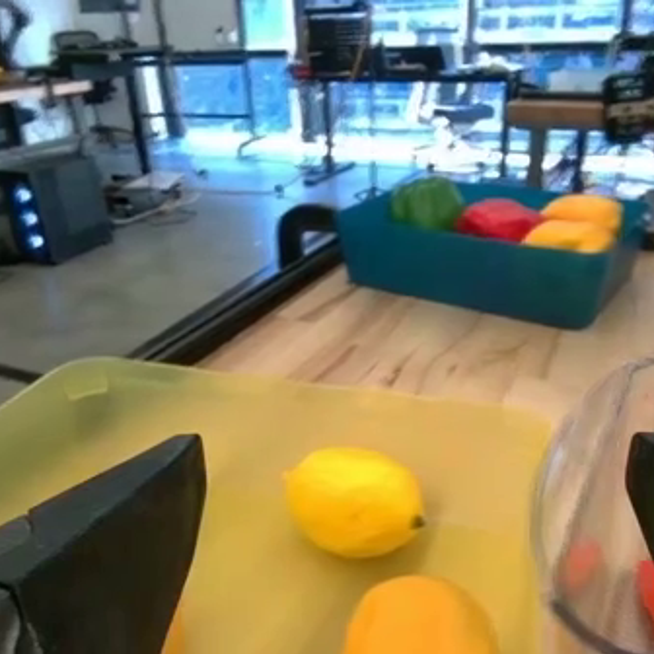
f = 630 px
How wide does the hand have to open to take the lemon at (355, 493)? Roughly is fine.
The physical width of the lemon at (355, 493) comes out to 6 cm.
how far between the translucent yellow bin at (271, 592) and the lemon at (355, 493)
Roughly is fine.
Taking depth into account, the translucent yellow bin at (271, 592) and the lemon at (355, 493) are 6 cm apart.
